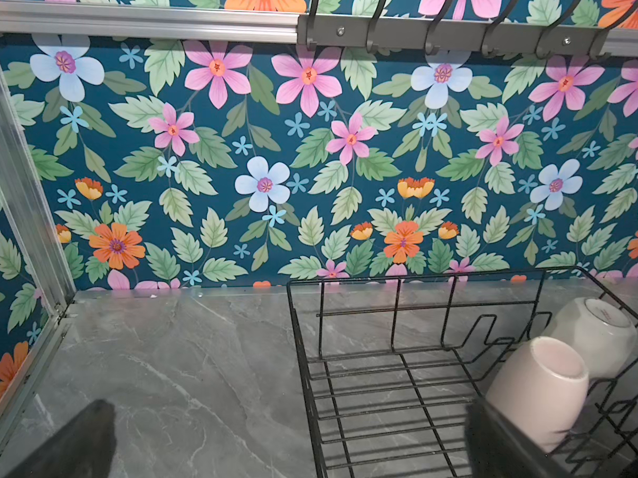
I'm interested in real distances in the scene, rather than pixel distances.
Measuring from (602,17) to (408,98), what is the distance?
267 millimetres

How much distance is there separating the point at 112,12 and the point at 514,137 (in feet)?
1.94

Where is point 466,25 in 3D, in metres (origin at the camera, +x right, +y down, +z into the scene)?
(0.178, -0.247, 0.435)

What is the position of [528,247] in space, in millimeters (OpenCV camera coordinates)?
(394, 14, 707)

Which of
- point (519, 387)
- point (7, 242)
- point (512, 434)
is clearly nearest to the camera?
point (512, 434)

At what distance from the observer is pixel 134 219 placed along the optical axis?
0.55 metres

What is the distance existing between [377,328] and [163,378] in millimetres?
324

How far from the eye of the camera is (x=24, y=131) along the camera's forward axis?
0.45m

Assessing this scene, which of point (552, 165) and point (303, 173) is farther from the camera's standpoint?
point (552, 165)

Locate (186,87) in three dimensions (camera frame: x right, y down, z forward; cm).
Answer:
(-18.2, -19.3, 45.7)

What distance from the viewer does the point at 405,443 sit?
0.45m

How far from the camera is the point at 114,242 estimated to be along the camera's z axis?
56.5cm

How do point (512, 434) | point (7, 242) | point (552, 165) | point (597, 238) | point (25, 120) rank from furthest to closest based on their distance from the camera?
point (597, 238) > point (552, 165) > point (7, 242) > point (25, 120) > point (512, 434)

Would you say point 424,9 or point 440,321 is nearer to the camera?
point 424,9

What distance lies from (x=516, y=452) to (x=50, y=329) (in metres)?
0.68

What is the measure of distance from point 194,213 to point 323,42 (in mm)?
312

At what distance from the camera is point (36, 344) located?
53.7 cm

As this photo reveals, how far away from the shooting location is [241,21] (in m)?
0.41

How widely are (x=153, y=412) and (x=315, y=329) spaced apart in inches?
9.83

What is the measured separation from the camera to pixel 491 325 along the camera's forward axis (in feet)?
1.91

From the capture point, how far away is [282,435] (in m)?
0.43

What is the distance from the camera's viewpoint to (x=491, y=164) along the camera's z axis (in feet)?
1.97

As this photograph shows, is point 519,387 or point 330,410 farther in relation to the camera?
point 330,410
